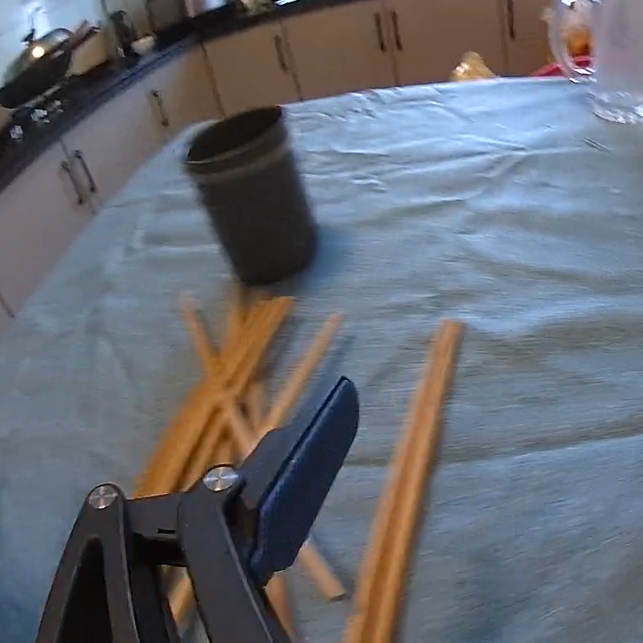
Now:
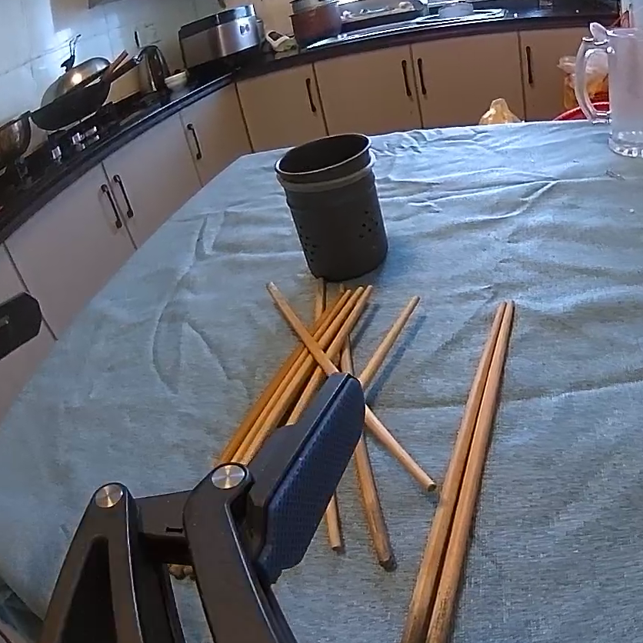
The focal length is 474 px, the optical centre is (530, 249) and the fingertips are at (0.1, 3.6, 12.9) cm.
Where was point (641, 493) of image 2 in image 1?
[608, 603]
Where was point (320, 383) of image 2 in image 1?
[224, 427]
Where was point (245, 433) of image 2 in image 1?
[149, 481]
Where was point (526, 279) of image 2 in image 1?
[478, 285]
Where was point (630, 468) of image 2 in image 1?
[596, 571]
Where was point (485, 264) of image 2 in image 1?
[431, 264]
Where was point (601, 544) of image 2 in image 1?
out of view
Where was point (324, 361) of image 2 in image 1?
[227, 398]
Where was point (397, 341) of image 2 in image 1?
[316, 371]
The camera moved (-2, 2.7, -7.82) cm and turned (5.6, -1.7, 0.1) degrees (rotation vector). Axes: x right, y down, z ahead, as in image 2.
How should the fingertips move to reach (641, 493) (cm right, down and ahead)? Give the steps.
Match in image 1: (608, 603)
Lens distortion: too large to triangulate
Estimated depth: about 20.4 cm
Right of the camera: about 5.4 cm
Down from the camera: about 11.9 cm
From the fingertips = (right, down, depth) - fingertips = (5.4, 11.9, 20.4) - (0.1, 3.6, 12.9) = (5.3, 8.3, 7.5) cm
Is that point where the fingertips would close? no
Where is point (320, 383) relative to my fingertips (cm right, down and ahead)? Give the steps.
Match in image 1: (224, 427)
Lens distortion: too large to triangulate
Estimated depth: about 26.4 cm
Right of the camera: about -13.0 cm
Down from the camera: about 8.3 cm
From the fingertips = (right, down, depth) - fingertips = (-13.0, 8.3, 26.4) - (0.1, 3.6, 12.9) = (-13.1, 4.7, 13.5) cm
Is that point where the fingertips would close? no
